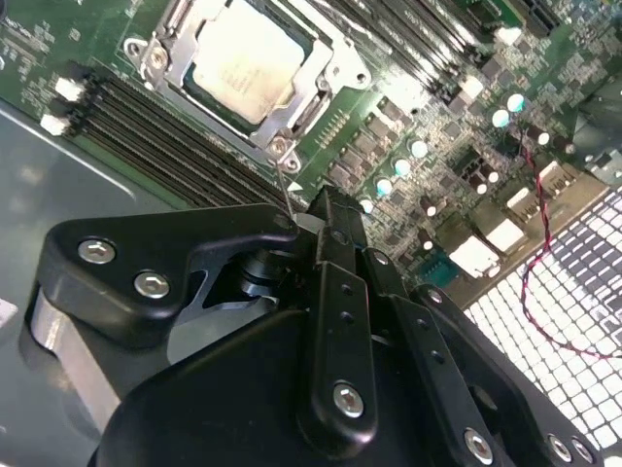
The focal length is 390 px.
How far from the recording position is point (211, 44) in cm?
17.3

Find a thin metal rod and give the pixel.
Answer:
(287, 199)

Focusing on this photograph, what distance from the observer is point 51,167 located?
0.200 metres

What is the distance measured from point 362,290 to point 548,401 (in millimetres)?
51

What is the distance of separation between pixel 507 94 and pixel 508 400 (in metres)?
0.151

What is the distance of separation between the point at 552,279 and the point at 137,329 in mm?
178

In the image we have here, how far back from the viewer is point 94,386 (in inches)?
2.51

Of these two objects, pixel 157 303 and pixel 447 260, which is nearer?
pixel 157 303

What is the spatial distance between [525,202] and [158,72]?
196 millimetres

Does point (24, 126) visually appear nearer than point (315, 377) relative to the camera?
No

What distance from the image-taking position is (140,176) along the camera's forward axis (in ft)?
0.698

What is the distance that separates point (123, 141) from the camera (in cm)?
20.3

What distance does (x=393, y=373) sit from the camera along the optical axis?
0.270 feet

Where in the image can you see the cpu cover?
[331, 73]

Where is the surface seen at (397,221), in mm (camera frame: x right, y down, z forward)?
(51, -6, 224)

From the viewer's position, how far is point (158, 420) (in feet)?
0.173

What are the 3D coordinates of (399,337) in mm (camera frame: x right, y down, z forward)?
(21, 24, 89)

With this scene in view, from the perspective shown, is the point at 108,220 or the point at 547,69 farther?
the point at 547,69

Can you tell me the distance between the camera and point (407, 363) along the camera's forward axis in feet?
0.269
